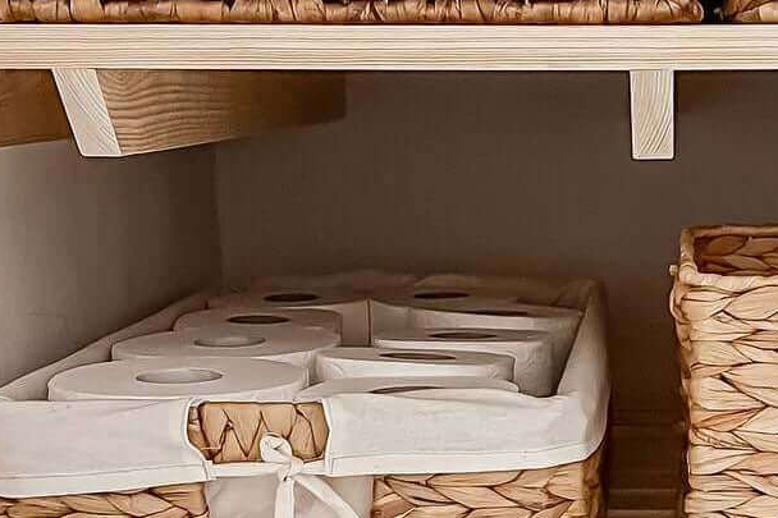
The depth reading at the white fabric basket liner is 116.7 cm.
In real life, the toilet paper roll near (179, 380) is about 11.8 cm long.
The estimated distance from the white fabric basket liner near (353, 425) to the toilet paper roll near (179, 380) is 11.0 cm.
